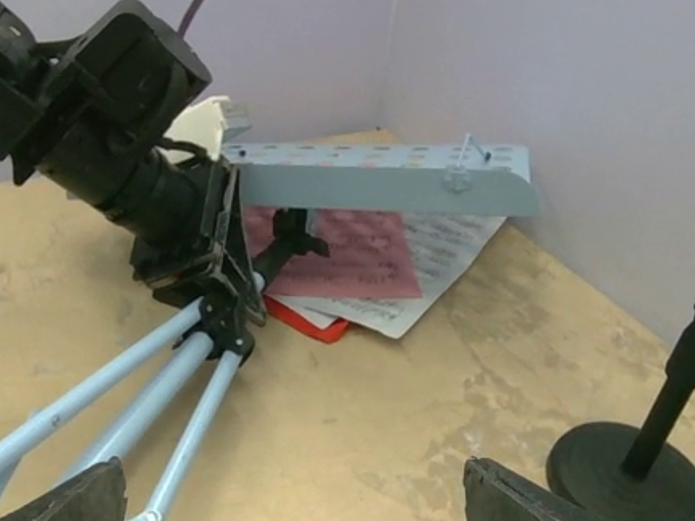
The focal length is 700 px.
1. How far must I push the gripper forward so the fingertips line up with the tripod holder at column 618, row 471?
Roughly 195 millimeters ahead of the tips.
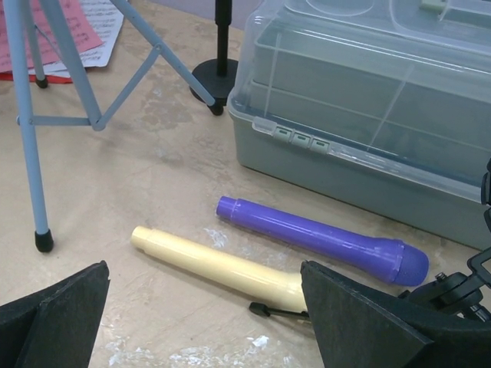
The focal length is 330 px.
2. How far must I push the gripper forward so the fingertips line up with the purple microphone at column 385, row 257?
Roughly 120 millimeters ahead of the tips.
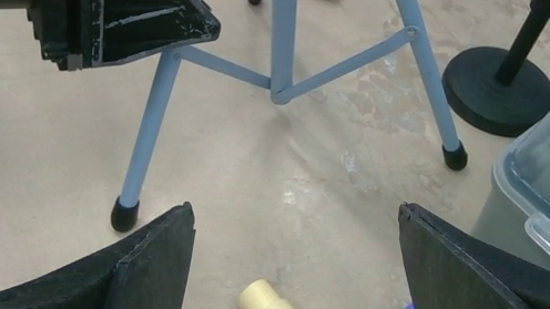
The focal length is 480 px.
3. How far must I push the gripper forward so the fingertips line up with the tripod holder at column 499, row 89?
Roughly 263 millimeters ahead of the tips.
